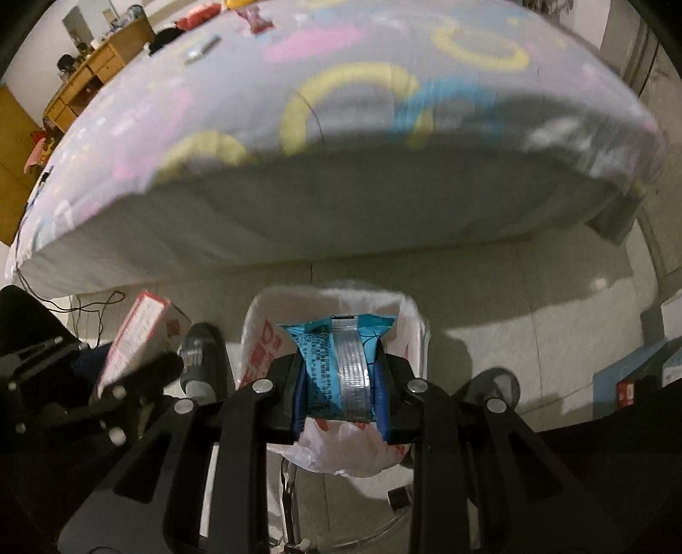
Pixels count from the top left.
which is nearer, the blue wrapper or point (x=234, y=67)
The blue wrapper, it seems.

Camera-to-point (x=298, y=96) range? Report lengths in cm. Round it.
I'd estimate 15 centimeters.

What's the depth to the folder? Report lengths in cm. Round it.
I can't see the folder here.

